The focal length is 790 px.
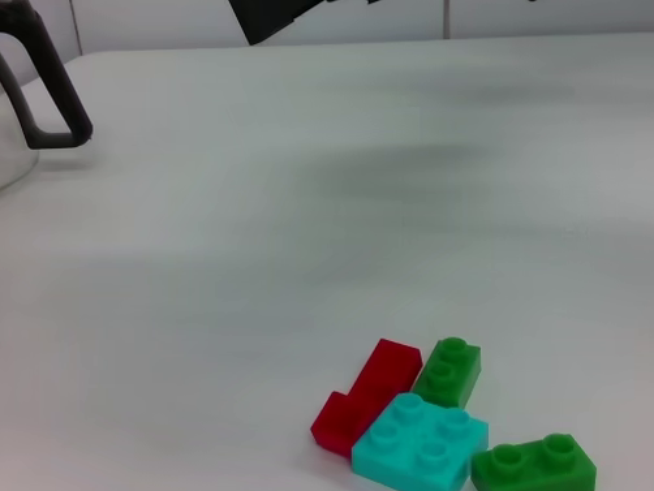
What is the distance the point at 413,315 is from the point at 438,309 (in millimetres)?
11

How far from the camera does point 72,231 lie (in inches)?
16.60

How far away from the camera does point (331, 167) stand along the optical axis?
48.1 cm

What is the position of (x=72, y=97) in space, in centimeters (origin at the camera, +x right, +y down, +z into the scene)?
(-15.4, -9.0, 47.3)

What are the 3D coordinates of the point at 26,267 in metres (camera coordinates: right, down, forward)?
(-0.148, 0.011, 0.387)

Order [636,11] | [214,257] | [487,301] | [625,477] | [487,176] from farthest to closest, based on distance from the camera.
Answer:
[636,11], [487,176], [214,257], [487,301], [625,477]

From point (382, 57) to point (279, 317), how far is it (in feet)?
1.44

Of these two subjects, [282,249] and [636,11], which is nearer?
[282,249]

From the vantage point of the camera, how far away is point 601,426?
0.26m

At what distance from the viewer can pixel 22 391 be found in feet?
0.97

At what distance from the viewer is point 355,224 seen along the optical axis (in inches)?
16.02

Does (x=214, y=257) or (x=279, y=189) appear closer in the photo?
(x=214, y=257)

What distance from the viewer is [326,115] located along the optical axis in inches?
22.64

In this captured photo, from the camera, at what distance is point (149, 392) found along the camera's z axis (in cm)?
29.0

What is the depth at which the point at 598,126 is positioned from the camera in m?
0.51

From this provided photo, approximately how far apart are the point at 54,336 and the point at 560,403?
0.656 ft

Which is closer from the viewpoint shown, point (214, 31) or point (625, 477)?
point (625, 477)

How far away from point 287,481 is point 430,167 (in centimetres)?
26.4

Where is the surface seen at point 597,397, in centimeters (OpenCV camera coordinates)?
(9.0, 5.1, 27.3)

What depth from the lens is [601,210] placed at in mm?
402

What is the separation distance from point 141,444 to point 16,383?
0.223 ft

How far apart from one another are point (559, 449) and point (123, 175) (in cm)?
34.0

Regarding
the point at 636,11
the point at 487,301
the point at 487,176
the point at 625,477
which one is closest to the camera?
the point at 625,477
